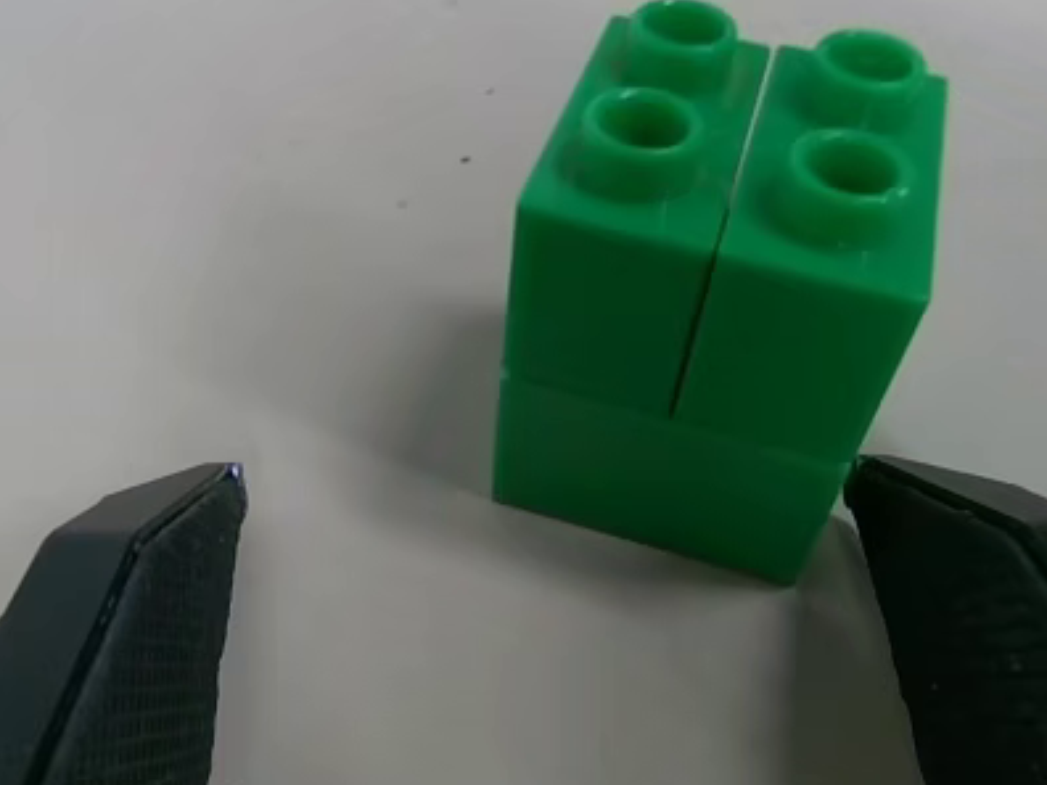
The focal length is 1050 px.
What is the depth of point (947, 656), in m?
0.087
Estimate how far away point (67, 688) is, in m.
0.064
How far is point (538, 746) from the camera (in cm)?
9.3
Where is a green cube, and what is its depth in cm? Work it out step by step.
Position in the image: (625, 202)
Edge pixels: (534, 169), (720, 221)
Size in the image = sqrt((720 - 534)^2 + (221 - 169)^2) = 193 px
Physical size ≈ 1.6 cm
Distance = focal length * physical size / size in the image = 1050 * 1.6 / 193 = 8.7 cm
